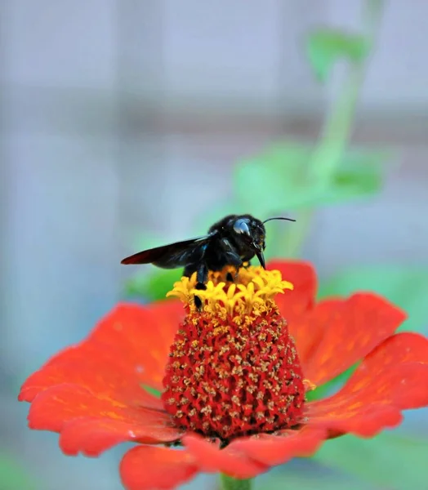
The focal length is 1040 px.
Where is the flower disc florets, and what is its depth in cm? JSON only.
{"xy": [234, 358], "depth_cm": 16.2}
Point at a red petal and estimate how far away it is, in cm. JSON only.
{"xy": [95, 420], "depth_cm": 15.0}
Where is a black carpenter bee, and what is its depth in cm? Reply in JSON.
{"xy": [212, 249], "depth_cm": 16.8}
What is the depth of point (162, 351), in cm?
18.9
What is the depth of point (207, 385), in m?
0.161
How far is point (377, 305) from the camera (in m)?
0.173
